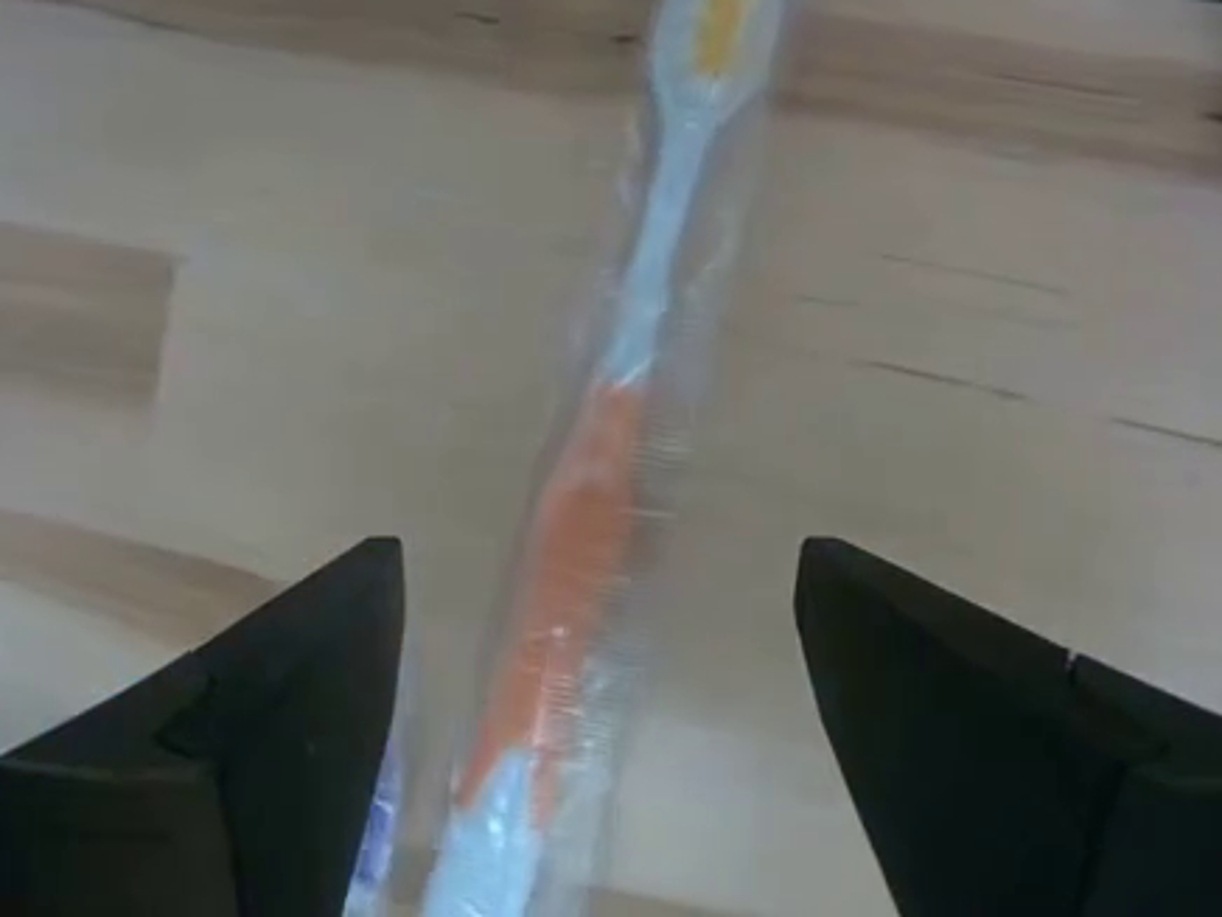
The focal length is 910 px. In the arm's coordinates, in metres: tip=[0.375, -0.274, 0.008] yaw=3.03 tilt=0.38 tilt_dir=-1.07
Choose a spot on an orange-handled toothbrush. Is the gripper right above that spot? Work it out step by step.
Orange-handled toothbrush: at (584, 508)
Spot straight below the gripper: (629, 559)
Error right in the image ≈ -0.006 m
Error up in the image ≈ 0.007 m
Image right, in the arm's axes = (cos(yaw), sin(yaw)) = (cos(3.03), sin(3.03)) = (-0.994, 0.111)
Image up, in the arm's axes = (-sin(yaw), cos(yaw)) = (-0.111, -0.994)
Move = error right × image right + error up × image up = -0.006 × (-0.994, 0.111) + 0.007 × (-0.111, -0.994) = (0.005, -0.008) m
New position = tip + move = (0.375, -0.274) + (0.005, -0.008) = (0.380, -0.282) m
Length of the move = √(0.005² + (-0.008)²) = 0.009 m
Lined up (within 0.02 m)? 0.009 < 0.02, so yes
